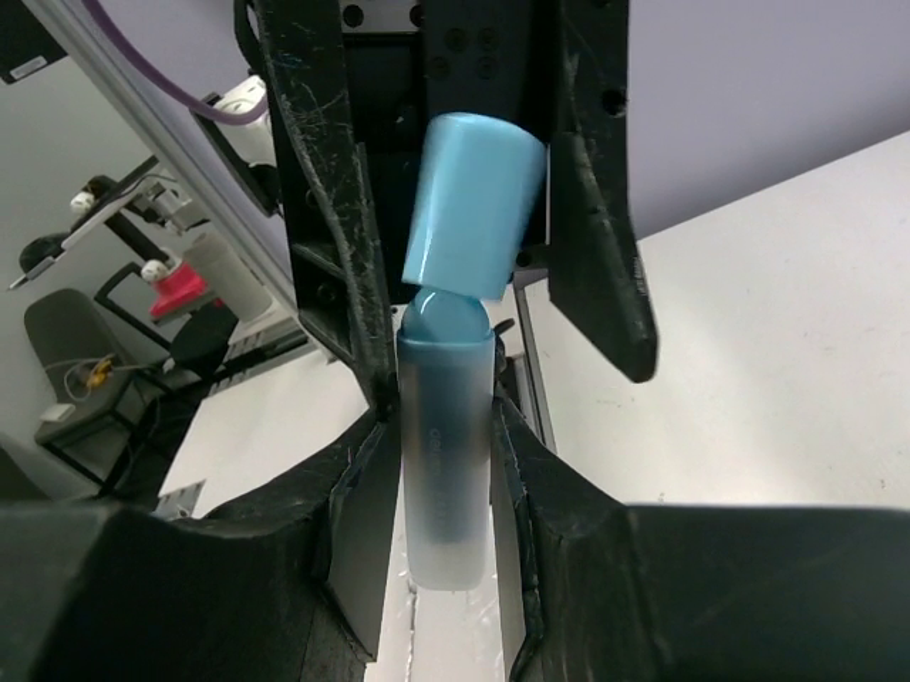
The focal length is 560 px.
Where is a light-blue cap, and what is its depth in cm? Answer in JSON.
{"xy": [485, 164], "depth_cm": 12.4}
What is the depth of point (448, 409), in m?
0.139
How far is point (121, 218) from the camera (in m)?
1.304
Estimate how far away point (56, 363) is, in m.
2.489
